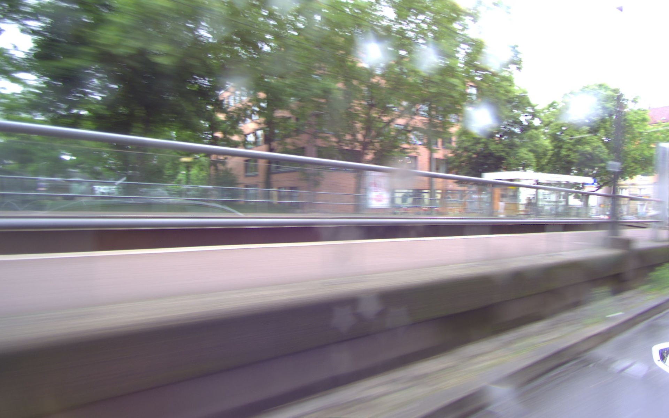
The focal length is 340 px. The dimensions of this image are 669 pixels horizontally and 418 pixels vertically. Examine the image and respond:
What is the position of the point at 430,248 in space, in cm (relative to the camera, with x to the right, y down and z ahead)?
(141, 54, 520)

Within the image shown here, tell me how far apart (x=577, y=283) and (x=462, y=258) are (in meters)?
2.09

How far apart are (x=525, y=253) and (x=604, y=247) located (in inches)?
82.2

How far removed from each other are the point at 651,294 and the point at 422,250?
440cm

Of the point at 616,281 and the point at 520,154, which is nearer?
the point at 616,281

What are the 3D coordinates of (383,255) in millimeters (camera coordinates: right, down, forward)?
(587, 539, 4368)

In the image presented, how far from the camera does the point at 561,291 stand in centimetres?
470

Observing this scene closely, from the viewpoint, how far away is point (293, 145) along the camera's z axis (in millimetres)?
28357

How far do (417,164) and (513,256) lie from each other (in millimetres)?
37174

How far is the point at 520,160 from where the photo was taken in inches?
1251

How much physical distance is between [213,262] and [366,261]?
1.68m

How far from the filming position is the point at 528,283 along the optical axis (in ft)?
12.9

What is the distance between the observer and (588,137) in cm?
3758

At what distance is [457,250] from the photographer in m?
5.06

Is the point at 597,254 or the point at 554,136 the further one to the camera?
the point at 554,136

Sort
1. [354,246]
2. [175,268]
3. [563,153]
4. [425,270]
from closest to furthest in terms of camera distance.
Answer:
[175,268] < [425,270] < [354,246] < [563,153]

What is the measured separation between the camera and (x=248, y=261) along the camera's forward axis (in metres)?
3.72

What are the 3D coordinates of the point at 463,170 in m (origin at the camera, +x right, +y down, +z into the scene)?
(12.16, -3.79, 32.96)

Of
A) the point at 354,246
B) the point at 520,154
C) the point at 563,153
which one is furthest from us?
the point at 563,153

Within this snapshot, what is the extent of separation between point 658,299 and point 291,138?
1006 inches

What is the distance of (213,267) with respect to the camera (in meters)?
3.34

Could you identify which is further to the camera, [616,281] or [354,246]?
[616,281]

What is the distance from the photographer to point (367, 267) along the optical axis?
3.58 meters
